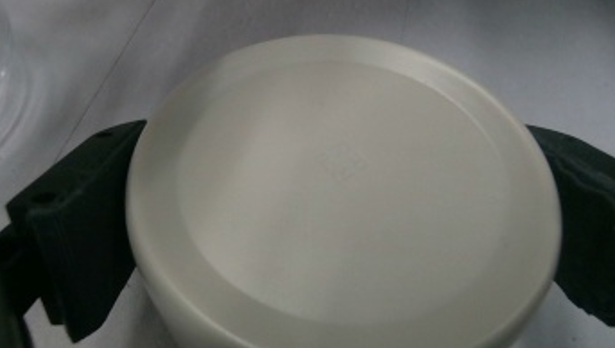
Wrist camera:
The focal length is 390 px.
point-to-point distance the surface at (381, 325)–the surface at (294, 124): 4.3 cm.
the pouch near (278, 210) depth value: No pouch visible.
sensor-to-surface at (74, 51) distance: 13.3 cm.
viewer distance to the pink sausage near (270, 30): Not visible.
cream lid pixel: (341, 205)
